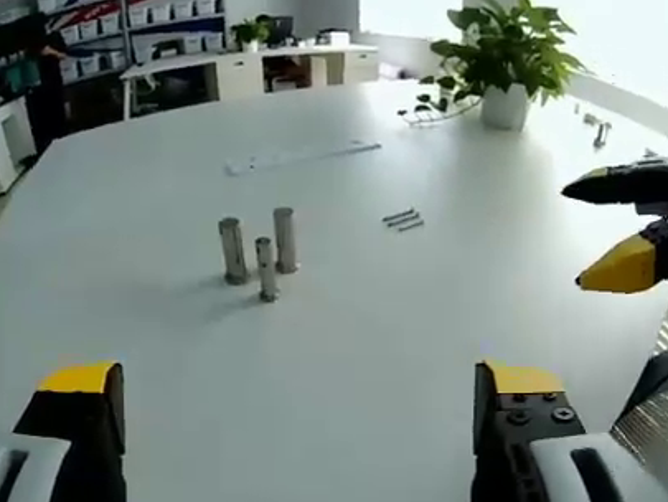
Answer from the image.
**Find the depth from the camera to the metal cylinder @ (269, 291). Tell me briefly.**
Roughly 12.3 inches from the viewpoint.

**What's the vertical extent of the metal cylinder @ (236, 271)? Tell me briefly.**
It stands 2.5 inches high.

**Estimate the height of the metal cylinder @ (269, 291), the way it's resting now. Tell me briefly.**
I'd say 2.4 inches.

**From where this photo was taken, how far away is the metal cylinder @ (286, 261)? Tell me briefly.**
It's 13.5 inches away.

